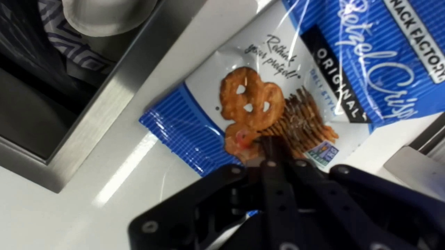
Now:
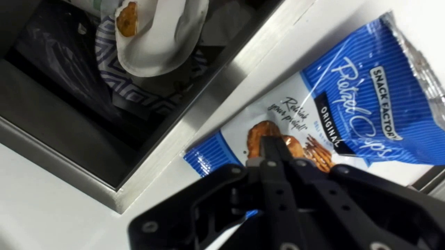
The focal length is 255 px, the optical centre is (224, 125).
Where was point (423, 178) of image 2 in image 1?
[424, 135]
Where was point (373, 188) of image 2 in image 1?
on the gripper
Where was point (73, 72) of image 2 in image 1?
[14, 35]
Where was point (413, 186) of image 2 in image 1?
[410, 146]
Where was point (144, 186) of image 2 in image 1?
[83, 156]
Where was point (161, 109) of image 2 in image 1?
hidden
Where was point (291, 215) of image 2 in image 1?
on the gripper
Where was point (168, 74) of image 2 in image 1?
[131, 39]
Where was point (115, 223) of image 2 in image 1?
[52, 205]
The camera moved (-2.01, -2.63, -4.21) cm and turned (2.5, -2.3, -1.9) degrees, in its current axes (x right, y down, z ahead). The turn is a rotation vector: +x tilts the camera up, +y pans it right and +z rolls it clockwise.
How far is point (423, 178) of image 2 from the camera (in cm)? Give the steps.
Same point in image 1: (424, 135)
Lens distortion: small
With the camera's turn undone = (424, 135) rotated by (-2.5, 2.3, 1.9) degrees = (441, 154)
Parallax in y = 154 - 178 = -24 px
Pixels from centre = 154 - 125 = 29 px
Depth = (focal length × move down - pixels from centre × move ahead) / parallax = (255 × (-2.63) - 29 × (-4.21)) / (-24) = (-670.65 - (-122.09)) / (-24) = -548.56 / (-24) = 22.9 cm
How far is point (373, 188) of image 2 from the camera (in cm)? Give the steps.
Same point in image 1: it moves with the camera, so can't triangulate
Depth ≈ 10.7 cm
